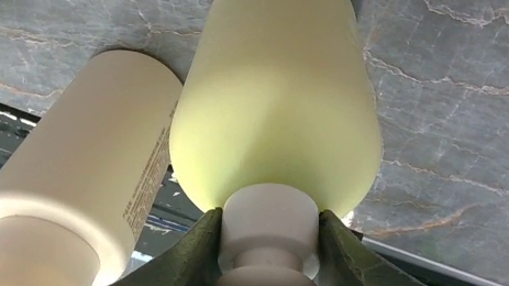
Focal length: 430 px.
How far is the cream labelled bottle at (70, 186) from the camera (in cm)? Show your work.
Actual size: about 6.3 cm
Edge pixels: (8, 161), (145, 218)
Size in the image = sqrt((145 - 8)^2 + (218 - 161)^2) = 148 px
Depth = focal length * actual size / size in the image = 430 * 6.3 / 148 = 18.3 cm
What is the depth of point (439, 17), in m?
0.221
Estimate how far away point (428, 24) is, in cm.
22.4
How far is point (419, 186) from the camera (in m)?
0.305
